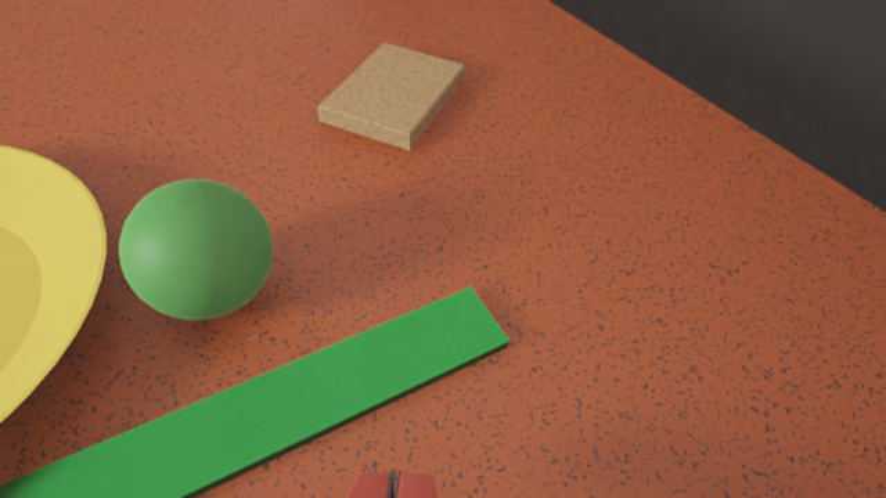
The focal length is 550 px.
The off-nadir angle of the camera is 41 degrees.
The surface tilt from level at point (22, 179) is 32 degrees.
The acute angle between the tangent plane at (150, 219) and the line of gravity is 66 degrees.
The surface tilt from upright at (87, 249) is 58 degrees.
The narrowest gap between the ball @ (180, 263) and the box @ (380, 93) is 6.9 cm.
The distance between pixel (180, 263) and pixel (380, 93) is 12.3 cm.
